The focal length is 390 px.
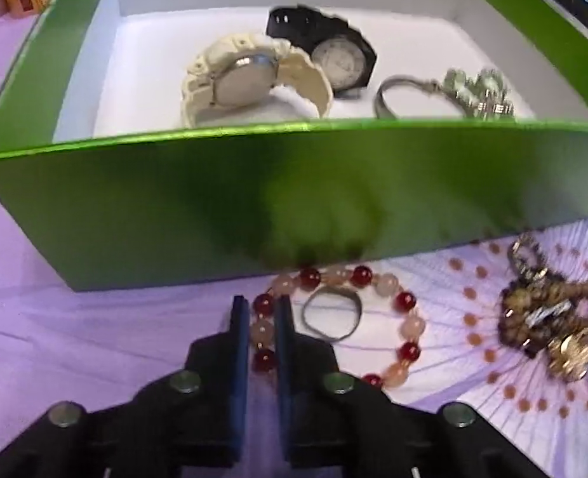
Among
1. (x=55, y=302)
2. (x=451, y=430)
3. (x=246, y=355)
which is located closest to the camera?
(x=451, y=430)

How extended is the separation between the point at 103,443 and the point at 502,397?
0.136 metres

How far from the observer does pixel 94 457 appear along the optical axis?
0.204ft

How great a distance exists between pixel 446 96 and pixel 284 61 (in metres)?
0.110

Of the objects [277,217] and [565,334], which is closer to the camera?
[277,217]

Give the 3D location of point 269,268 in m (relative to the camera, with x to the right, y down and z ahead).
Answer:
(-0.008, 0.010, 0.136)

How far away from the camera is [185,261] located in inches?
4.71

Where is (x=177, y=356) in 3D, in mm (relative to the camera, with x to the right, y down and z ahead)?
(-38, 40, 121)

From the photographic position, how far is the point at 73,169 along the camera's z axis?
7.4 centimetres

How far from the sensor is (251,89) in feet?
0.549

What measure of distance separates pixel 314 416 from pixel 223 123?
0.139 metres

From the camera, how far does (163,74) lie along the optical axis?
19.0cm

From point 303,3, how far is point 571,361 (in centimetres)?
27.1

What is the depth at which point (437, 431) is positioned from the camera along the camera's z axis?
0.069m

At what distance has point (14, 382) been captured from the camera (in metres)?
0.104

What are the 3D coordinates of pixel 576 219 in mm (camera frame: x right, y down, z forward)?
(160, -7, 177)

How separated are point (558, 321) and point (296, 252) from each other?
0.398 ft

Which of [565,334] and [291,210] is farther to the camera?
[565,334]

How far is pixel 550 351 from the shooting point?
135 millimetres

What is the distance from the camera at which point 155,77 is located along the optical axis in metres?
0.188

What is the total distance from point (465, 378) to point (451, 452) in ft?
0.260

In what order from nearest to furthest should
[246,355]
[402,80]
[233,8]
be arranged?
1. [246,355]
2. [402,80]
3. [233,8]

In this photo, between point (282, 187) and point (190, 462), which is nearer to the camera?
point (190, 462)
